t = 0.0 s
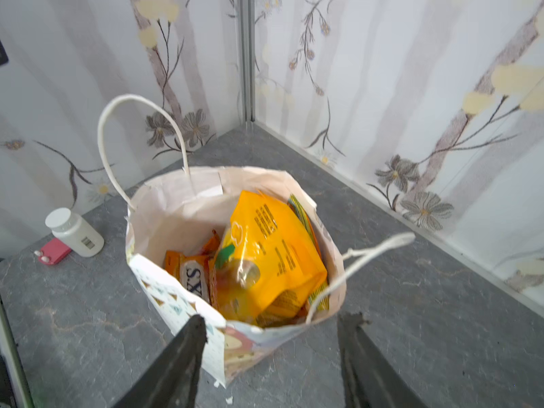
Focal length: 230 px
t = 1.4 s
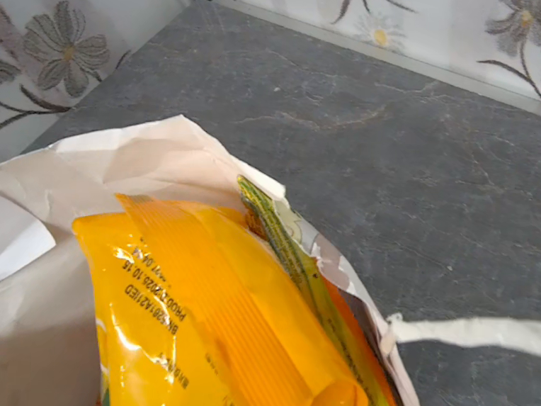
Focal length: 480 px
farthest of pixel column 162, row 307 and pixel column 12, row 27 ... Pixel column 12, row 27
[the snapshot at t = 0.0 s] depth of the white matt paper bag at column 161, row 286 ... 208 millimetres
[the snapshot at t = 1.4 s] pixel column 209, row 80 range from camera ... 638 millimetres
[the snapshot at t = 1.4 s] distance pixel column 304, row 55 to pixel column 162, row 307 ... 490 millimetres
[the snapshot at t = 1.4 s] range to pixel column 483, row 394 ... 342 millimetres
